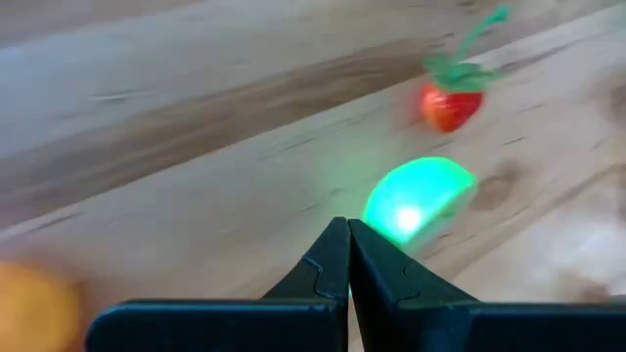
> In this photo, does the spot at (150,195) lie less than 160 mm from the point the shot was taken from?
Yes
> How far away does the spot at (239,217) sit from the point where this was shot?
109 mm
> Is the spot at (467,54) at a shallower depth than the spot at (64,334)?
No
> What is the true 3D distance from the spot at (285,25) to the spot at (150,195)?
69 mm
